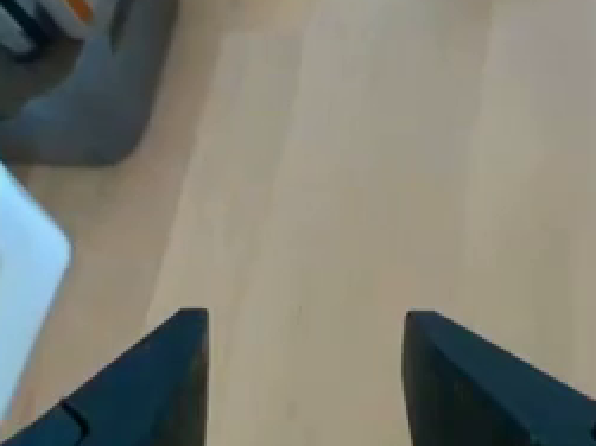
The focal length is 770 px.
Q1. What is the Euclidean distance between the spot at (138,29) and the spot at (343,281) in centimetres? Tell me briefly.
A1. roughly 17 centimetres

Q2. What is the Euclidean distance between the spot at (400,157) and the spot at (575,8) in centimetres? Tell me briefly.
A2. roughly 11 centimetres

Q3. What is the Euclidean distance between the spot at (157,51) and the spot at (390,328) in centimetres? Tell me briefly.
A3. roughly 20 centimetres

Q4. How far is the spot at (390,328) from me, looking through this camera in centimetres? Tell me briefly.
A4. Maybe 34 centimetres.

Q5. depth of the spot at (575,8)
Give it in centimetres. Tell me briefly.
A5. Estimated at 38 centimetres.

